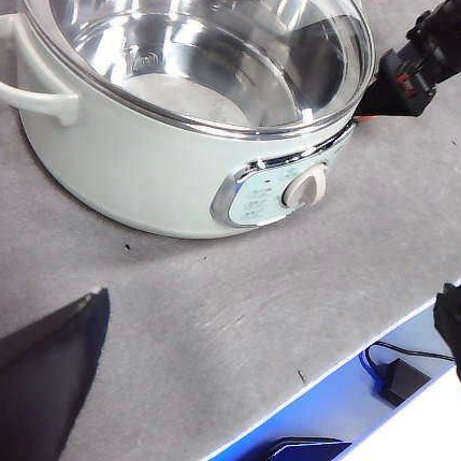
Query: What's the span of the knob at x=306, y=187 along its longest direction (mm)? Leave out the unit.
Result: 37
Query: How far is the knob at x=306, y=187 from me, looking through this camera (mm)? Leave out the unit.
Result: 332
